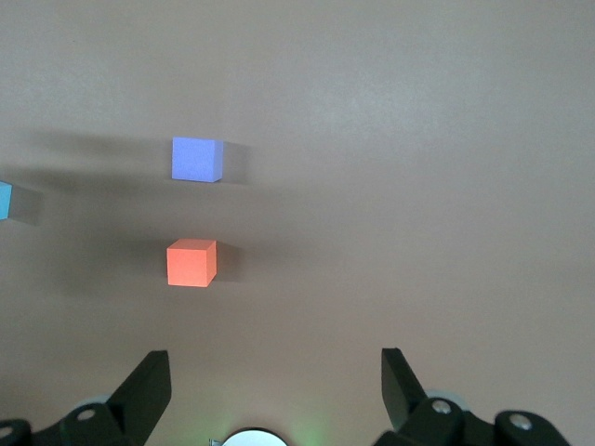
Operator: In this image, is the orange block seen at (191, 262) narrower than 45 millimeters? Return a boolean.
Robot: False
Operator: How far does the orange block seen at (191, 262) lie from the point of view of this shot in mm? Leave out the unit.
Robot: 548
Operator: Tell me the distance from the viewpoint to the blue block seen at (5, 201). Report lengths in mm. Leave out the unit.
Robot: 585
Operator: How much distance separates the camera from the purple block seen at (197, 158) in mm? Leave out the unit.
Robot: 511
